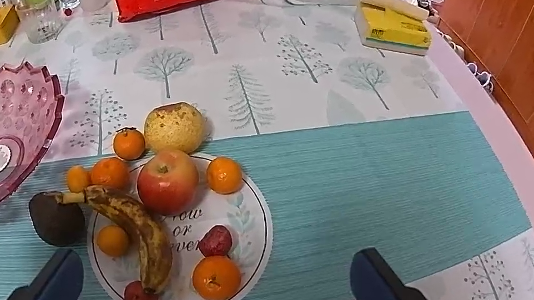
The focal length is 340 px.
If the yellow pear were pushed a little toward the right edge of the frame, would it get farther from the centre?
Options: yes | no
no
Compared with the yellow tissue pack, which side edge of the frame is the spotted banana farther from, right or left?
Options: left | right
right
Sorting by position in the frame with the highest in the image listed first, which of the yellow pear or the red apple comes first?
Options: the yellow pear | the red apple
the yellow pear
Would pulling the dark avocado toward the yellow pear mean dragging it to the right in the image?
Options: yes | no
yes
Moving at the same steady speed straight from the camera, which could the gripper reach first, the yellow tissue pack or the spotted banana?
Options: the yellow tissue pack | the spotted banana
the spotted banana
A mislabeled point sits on the red apple although it was supposed to mark the yellow tissue pack. Is the mistake an offset to the left or right?
Options: right | left
left
